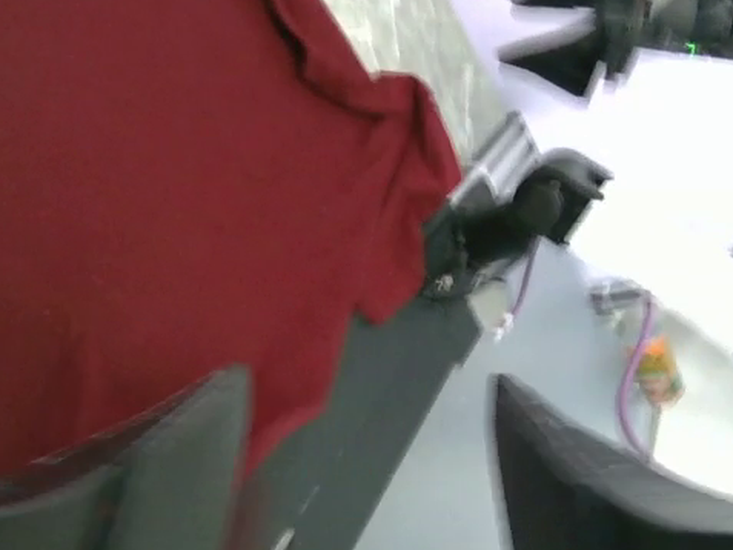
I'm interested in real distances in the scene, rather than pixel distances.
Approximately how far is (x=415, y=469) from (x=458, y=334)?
149 millimetres

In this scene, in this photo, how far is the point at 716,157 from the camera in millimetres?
756

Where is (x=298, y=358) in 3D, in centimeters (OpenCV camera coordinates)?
(-4.6, 5.8, 41.5)

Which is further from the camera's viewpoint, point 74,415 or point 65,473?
point 74,415

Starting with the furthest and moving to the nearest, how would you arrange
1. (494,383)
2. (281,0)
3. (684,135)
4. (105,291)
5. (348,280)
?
1. (684,135)
2. (494,383)
3. (281,0)
4. (348,280)
5. (105,291)

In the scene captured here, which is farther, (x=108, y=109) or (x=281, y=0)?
(x=281, y=0)

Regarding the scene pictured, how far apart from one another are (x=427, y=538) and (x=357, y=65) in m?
0.404

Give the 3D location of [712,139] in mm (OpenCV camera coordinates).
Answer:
(436, -172, 747)

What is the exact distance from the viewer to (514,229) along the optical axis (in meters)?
0.560

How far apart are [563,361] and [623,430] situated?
20.5 centimetres

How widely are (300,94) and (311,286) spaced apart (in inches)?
6.27

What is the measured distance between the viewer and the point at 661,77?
737mm

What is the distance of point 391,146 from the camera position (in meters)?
0.538

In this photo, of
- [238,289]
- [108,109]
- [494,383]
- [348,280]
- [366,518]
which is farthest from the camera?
[494,383]

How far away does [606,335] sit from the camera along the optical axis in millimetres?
901

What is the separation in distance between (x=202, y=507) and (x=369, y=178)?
1.367 ft

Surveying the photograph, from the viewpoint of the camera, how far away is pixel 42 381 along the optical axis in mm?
291

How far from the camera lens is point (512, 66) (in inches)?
19.62

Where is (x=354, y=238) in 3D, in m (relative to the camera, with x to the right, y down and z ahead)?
(-0.009, -0.028, 0.481)

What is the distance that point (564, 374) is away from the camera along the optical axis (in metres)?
0.754

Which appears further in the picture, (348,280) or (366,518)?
(348,280)

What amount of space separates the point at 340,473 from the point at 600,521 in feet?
1.214

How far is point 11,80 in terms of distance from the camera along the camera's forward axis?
0.320 m
